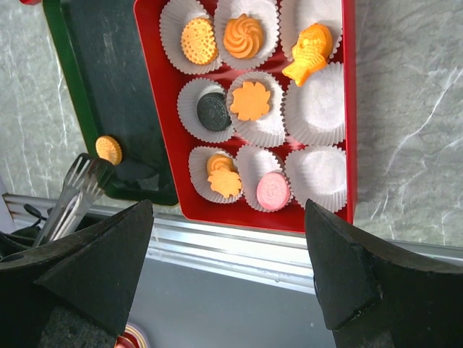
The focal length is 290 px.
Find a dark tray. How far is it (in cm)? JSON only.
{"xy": [94, 32], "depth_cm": 38.9}
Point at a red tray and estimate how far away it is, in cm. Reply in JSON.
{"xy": [168, 80], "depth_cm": 32.4}
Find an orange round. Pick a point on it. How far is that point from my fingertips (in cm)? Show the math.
Where the fingertips would meet: at (227, 207), depth: about 14.9 cm
Orange round: at (106, 145), depth: about 44.5 cm
Forward = object depth - fingertip depth = 44.5 - 14.9 = 29.6 cm
Right of the fingertips: about -20.0 cm
Down from the fingertips: about -6.1 cm
Straight-line distance = sqrt(forward^2 + right^2 + down^2) = sqrt(29.6^2 + (-20.0)^2 + (-6.1)^2) = 36.2 cm
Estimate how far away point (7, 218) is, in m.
0.72
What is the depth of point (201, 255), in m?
0.46
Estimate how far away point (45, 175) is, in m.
0.59
